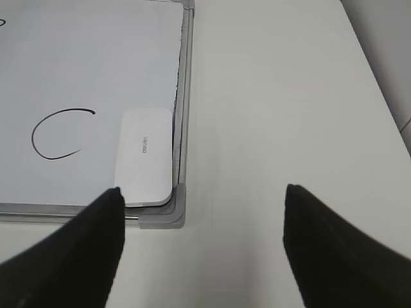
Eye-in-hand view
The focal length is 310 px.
The straight-line distance between the gripper tips and the eraser seen at (x=144, y=156) is 241 mm.
